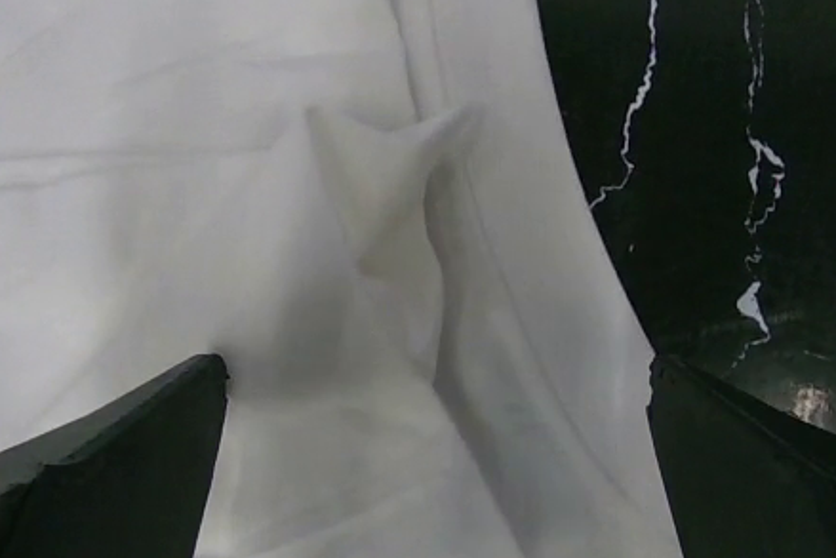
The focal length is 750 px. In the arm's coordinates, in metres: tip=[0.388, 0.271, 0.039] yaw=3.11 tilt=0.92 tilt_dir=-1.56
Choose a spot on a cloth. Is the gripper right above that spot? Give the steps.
Cloth: at (109, 99)
Spot straight below the gripper: (438, 366)
Offset right in the image: about -0.077 m
Offset up in the image: about 0.065 m
Image right, in the arm's axes = (cos(yaw), sin(yaw)) = (cos(3.11), sin(3.11)) = (-1.000, 0.032)
Image up, in the arm's axes = (-sin(yaw), cos(yaw)) = (-0.032, -1.000)
Move = offset right * image right + offset up * image up = -0.077 * (-1.000, 0.032) + 0.065 * (-0.032, -1.000) = (0.075, -0.067) m
New position = tip + move = (0.388, 0.271) + (0.075, -0.067) = (0.463, 0.204) m
Distance to move = sqrt(0.075^2 + (-0.067)^2) = 0.101 m
Lined up (within 0.02 m)? 0.101 >= 0.02, so no
